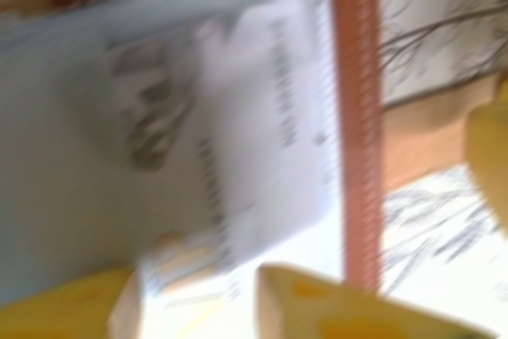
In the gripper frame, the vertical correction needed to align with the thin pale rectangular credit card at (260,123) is 27 millimeters up.
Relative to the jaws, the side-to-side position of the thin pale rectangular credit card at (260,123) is 12 millimeters to the right.
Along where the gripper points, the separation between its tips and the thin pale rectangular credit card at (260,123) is 13 millimeters.
